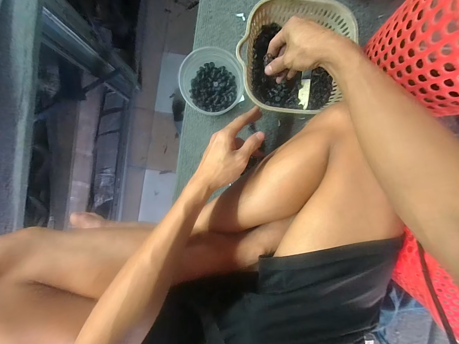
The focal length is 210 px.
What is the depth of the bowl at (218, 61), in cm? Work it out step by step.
Opposite edges: (211, 46), (211, 115)
Physical size ≈ 13.4 cm
Size in the image = 115 - 46 = 69 px
Depth = focal length * physical size / size in the image = 210 * 13.4 / 69 = 40.8 cm
